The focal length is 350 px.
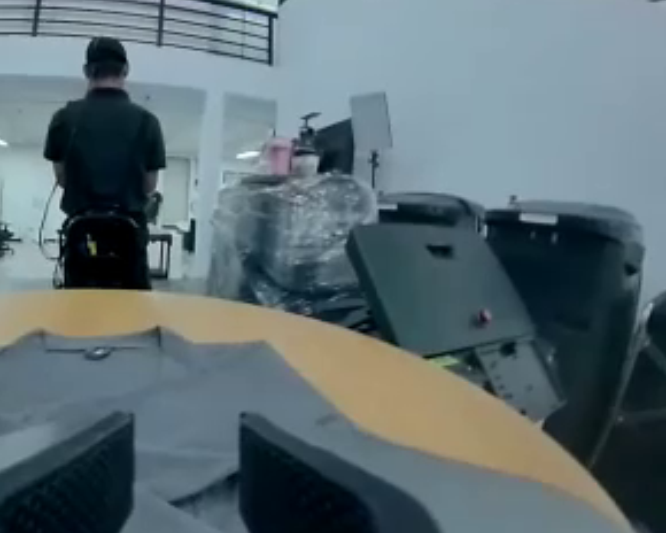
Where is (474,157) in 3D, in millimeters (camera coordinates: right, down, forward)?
(923, -662, 2283)

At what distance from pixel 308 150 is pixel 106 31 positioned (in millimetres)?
3514

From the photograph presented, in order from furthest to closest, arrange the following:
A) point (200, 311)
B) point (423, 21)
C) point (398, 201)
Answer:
point (423, 21) → point (398, 201) → point (200, 311)

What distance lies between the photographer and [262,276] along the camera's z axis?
1.240 metres

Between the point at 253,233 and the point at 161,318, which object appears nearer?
the point at 161,318

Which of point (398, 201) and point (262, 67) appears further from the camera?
point (262, 67)

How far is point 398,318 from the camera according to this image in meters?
0.717

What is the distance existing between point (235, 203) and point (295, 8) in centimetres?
372.1

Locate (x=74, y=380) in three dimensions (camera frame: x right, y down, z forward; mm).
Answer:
(-272, 136, 300)

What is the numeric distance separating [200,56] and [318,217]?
3.556 meters

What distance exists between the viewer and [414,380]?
51.5 cm

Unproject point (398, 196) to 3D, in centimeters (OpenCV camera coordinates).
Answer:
(33.5, -34.4, 183.4)

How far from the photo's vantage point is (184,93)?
366.9 centimetres

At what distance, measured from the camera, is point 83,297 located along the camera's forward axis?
1.876 feet

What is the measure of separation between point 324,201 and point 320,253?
0.185m

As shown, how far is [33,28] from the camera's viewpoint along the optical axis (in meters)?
2.339

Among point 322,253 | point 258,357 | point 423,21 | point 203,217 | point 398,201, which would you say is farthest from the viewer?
point 203,217

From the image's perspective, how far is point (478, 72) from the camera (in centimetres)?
219.0

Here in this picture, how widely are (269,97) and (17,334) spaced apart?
4.428 meters

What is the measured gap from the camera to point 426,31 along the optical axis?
2.438 metres

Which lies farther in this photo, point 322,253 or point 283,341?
point 322,253

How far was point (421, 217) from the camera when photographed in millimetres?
1685

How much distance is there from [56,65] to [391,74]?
11.187 feet
